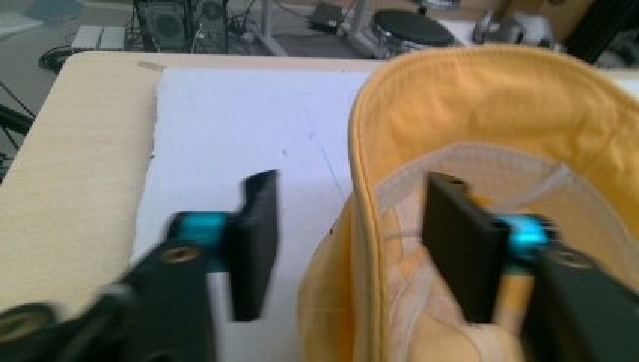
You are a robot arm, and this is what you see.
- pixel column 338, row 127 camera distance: 305 mm
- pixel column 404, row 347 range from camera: 150 mm
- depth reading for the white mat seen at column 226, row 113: 293 mm
